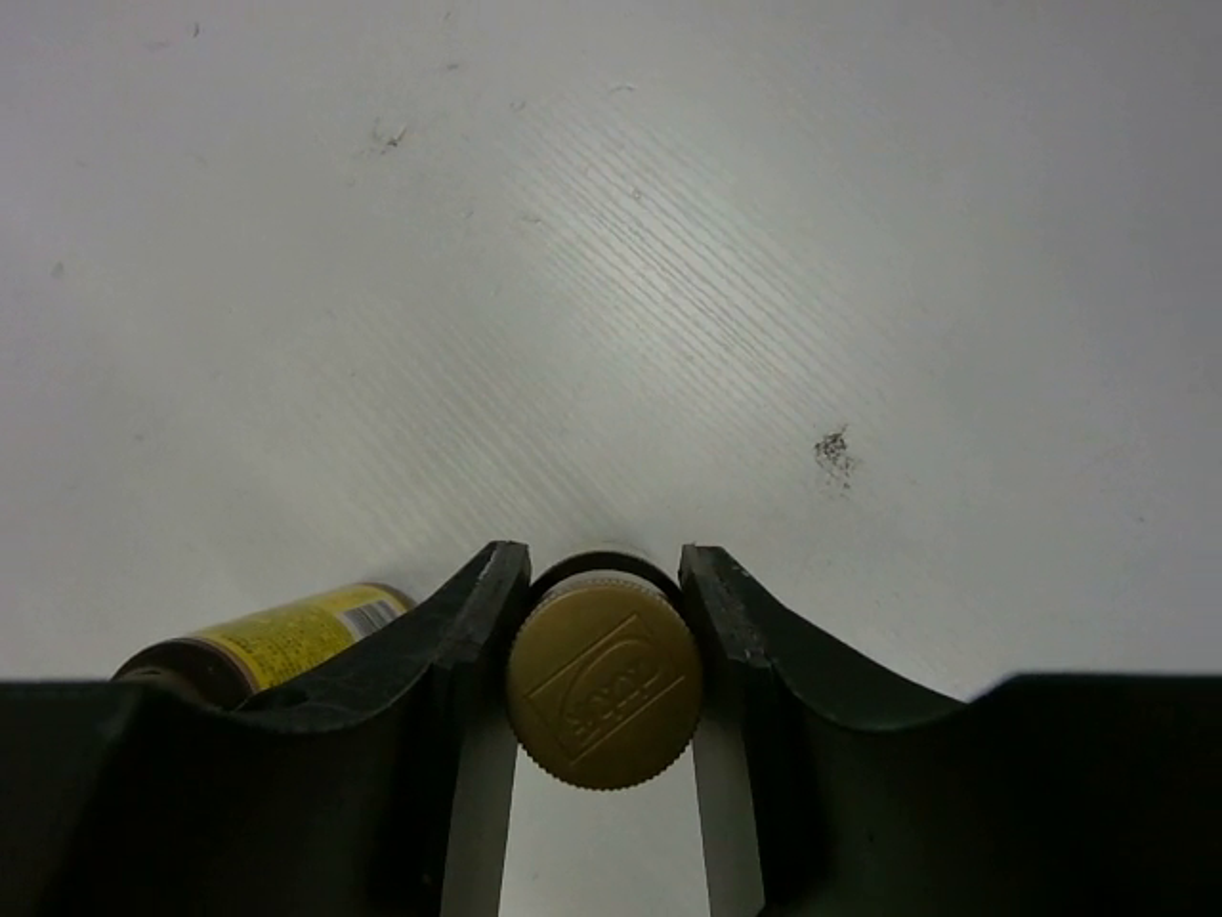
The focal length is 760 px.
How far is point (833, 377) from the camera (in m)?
0.248
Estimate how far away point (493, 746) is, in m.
0.107
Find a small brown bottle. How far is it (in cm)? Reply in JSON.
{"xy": [218, 667], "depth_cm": 15.9}
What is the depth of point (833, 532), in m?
0.244
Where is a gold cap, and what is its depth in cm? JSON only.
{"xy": [604, 686], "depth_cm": 10.1}
